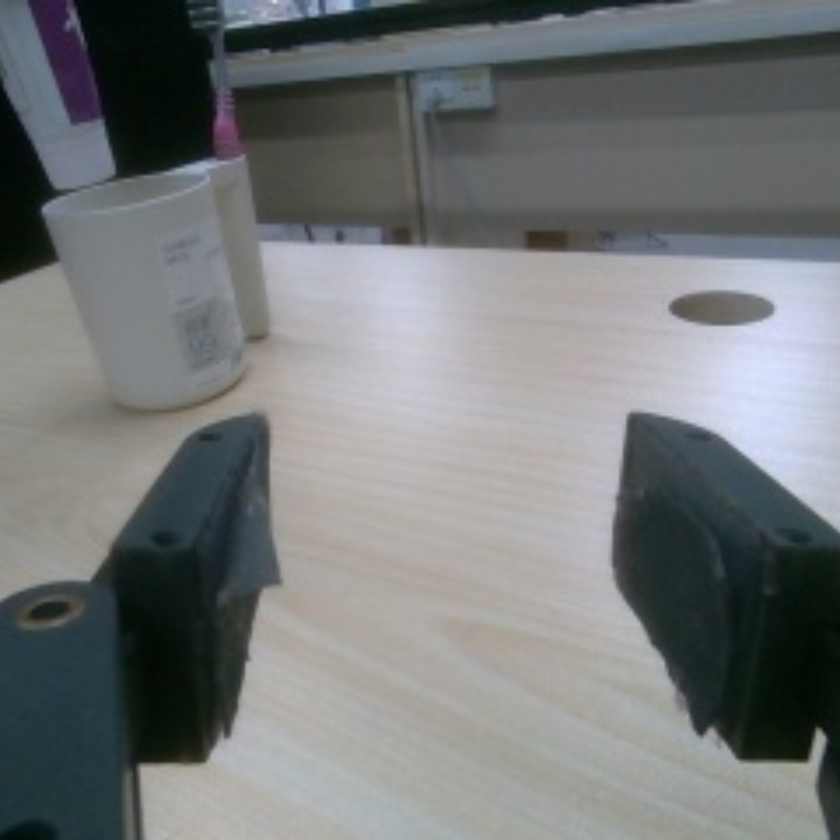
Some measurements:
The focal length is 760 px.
[request] Does hugging the right side of the frame give more or less clearance from the white tube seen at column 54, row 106 than hugging the left side?
[reply] More.
[request] When the white tube is dragged toward the photo's centre, which side of it trails, left or right?
[reply] Left.
[request] Which of the image's two halves, right or left, should you print if you want the cup out of the print?
[reply] Right.
